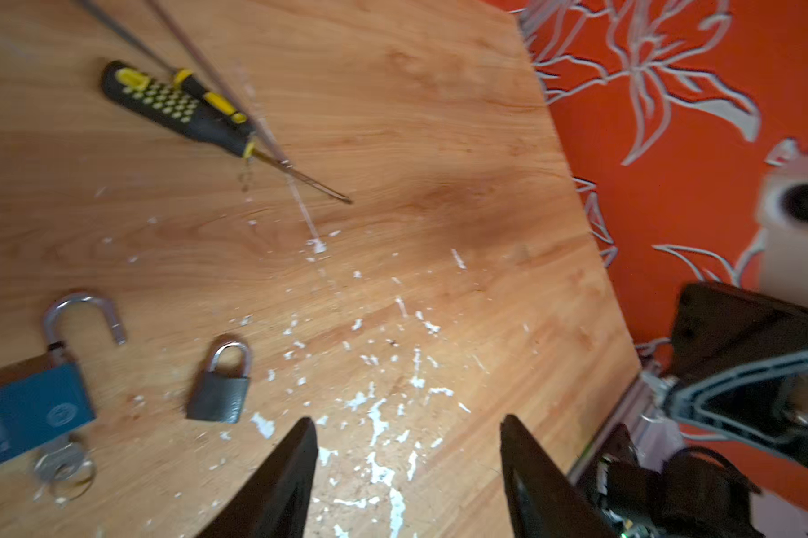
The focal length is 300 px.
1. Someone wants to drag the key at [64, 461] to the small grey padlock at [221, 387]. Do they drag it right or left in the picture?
right
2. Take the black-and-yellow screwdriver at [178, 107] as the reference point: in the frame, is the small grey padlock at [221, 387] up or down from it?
down
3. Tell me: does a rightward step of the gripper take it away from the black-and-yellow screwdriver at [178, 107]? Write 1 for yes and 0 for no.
1
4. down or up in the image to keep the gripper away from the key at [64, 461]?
up
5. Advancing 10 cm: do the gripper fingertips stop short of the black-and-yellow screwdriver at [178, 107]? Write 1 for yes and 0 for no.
1
